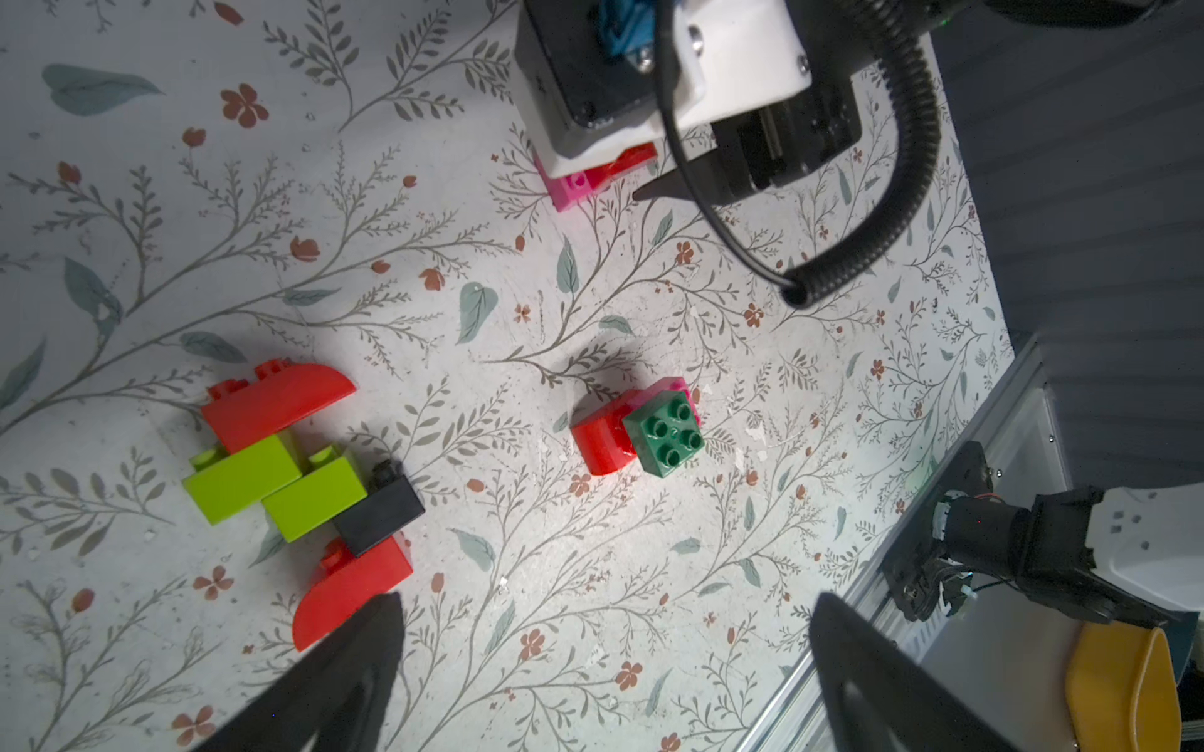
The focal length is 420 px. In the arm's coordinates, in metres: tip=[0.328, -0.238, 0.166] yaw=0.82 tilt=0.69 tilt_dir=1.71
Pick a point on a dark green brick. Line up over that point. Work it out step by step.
Dark green brick: at (662, 427)
Where the gripper would land: (474, 486)
Offset right in the picture ≈ 0.082 m
Offset up in the picture ≈ 0.030 m
Picture right, in the arm's axes = (cos(yaw), sin(yaw)) = (cos(0.82), sin(0.82)) = (0.682, 0.731)
Picture up, in the arm's axes = (-sin(yaw), cos(yaw)) = (-0.731, 0.682)
Move = offset right × picture right + offset up × picture up = 0.082 × (0.682, 0.731) + 0.030 × (-0.731, 0.682) = (0.034, 0.080) m
Target = tip + move = (0.328, -0.238) + (0.034, 0.080) = (0.362, -0.158) m
Length of the move = √(0.034² + 0.080²) = 0.087 m
Lined up already (within 0.02 m)? 0.087 ≥ 0.02, so no
